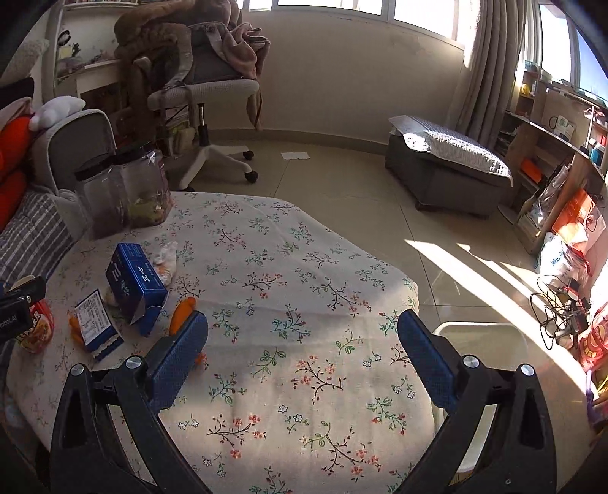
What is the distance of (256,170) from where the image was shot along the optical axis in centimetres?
120.6

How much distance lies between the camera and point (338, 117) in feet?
4.930

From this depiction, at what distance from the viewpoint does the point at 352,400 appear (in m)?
0.202

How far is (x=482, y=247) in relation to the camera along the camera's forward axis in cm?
87.1

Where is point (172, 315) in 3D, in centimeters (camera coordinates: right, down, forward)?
(-17.4, 8.9, 26.7)

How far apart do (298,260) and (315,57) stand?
1.572 meters

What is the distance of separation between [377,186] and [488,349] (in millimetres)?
1024

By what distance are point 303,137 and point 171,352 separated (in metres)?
1.754

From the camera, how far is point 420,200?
3.337 ft

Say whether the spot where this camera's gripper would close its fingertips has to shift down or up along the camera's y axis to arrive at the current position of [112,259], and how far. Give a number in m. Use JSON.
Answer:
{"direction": "up", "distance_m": 0.021}

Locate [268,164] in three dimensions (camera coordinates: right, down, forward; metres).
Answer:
(-0.204, -0.482, 1.275)

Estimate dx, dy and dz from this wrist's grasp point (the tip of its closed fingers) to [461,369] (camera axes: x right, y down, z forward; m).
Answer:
(0.053, 0.005, -0.070)

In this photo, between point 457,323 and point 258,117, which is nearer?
point 457,323

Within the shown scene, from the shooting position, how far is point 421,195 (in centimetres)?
100.3

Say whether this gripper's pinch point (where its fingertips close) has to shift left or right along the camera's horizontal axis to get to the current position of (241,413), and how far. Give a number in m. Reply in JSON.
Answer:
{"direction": "left", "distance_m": 0.064}

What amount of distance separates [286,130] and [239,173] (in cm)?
67.3

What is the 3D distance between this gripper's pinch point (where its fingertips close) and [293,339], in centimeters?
14.4

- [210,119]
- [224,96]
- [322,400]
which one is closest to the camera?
[322,400]

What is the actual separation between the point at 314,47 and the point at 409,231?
1371 mm

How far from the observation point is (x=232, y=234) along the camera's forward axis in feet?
1.287

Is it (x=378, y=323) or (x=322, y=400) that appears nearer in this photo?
(x=322, y=400)

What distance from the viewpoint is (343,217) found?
0.929 meters

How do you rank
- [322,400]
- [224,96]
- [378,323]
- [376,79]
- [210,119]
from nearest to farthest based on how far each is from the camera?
[322,400], [378,323], [224,96], [376,79], [210,119]

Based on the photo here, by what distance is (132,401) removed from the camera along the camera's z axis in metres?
0.044

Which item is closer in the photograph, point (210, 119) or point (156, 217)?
point (156, 217)

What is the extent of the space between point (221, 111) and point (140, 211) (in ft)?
5.067

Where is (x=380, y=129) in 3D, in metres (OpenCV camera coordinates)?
(0.561, -0.876, 1.508)
